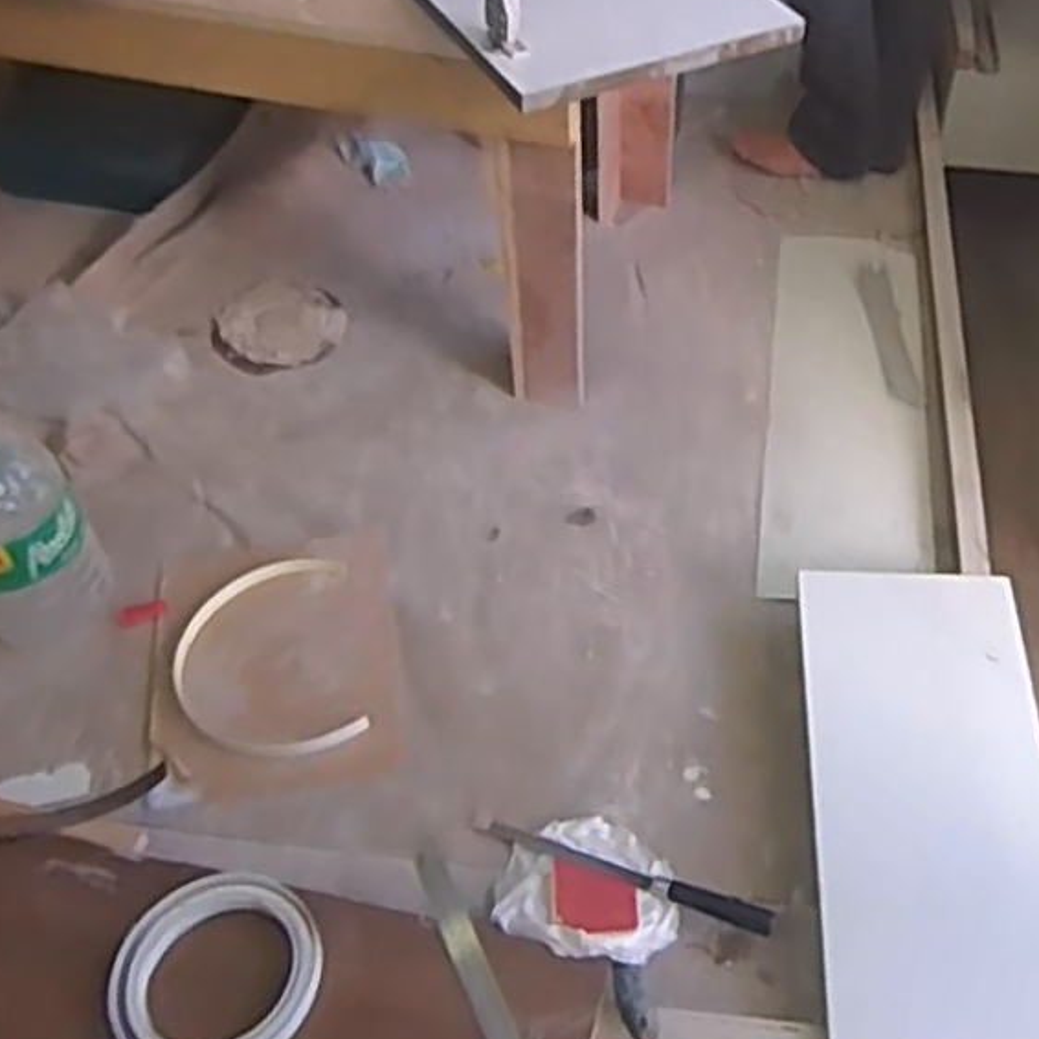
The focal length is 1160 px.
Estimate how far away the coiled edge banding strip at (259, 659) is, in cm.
134.6
